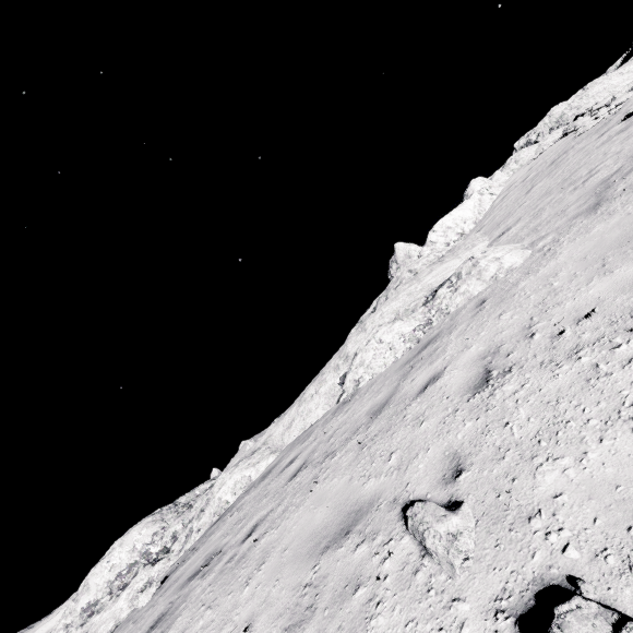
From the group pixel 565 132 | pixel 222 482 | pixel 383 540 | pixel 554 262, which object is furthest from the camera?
pixel 565 132

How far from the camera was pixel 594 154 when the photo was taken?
1142 centimetres

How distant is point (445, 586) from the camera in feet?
8.06

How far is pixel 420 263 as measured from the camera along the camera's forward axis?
54.2 feet

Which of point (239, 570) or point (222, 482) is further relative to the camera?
point (222, 482)

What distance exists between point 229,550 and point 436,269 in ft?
34.3

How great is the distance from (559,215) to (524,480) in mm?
7690

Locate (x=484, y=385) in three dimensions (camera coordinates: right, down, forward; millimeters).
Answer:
(1994, 821, 4154)

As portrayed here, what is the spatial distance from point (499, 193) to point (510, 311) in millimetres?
19658

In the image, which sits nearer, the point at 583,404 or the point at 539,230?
the point at 583,404

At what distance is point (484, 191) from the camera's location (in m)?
21.4

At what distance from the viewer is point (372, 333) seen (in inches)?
381

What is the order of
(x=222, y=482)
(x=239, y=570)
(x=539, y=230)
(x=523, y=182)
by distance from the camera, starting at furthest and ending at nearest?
(x=523, y=182)
(x=222, y=482)
(x=539, y=230)
(x=239, y=570)

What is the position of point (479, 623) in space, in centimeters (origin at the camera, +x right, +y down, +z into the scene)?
(98, 184, 213)

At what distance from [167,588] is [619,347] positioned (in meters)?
8.68

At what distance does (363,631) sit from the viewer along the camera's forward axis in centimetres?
264

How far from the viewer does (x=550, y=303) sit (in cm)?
471

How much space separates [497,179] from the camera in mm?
31161

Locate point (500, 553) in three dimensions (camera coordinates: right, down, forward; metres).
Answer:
(1.25, 1.60, 2.39)

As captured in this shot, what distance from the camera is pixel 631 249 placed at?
4.49m

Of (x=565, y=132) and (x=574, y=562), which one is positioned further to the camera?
(x=565, y=132)

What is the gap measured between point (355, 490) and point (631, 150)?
418 inches

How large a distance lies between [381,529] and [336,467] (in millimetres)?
2000
